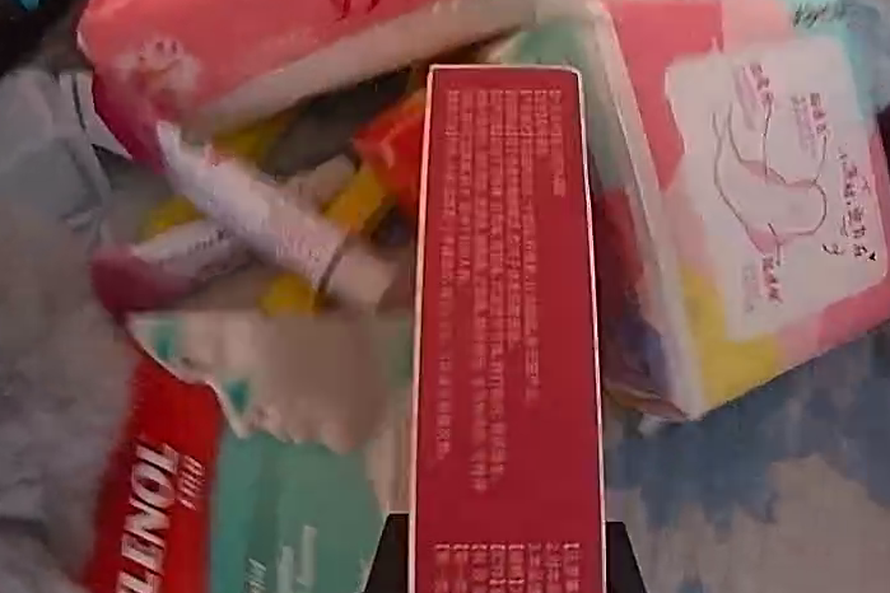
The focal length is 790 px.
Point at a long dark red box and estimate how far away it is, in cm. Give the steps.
Location: (511, 502)
Edge pixels: (413, 543), (603, 542)
Size in pixels = √((603 - 413)² + (543 - 542)²) = 190 px
Real size ≈ 2.4 cm
Distance from the camera = focal length · real size / size in pixels = 790 · 2.4 / 190 = 10.0 cm
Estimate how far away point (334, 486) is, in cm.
14.2
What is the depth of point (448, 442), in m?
0.103
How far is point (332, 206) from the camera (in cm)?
15.9
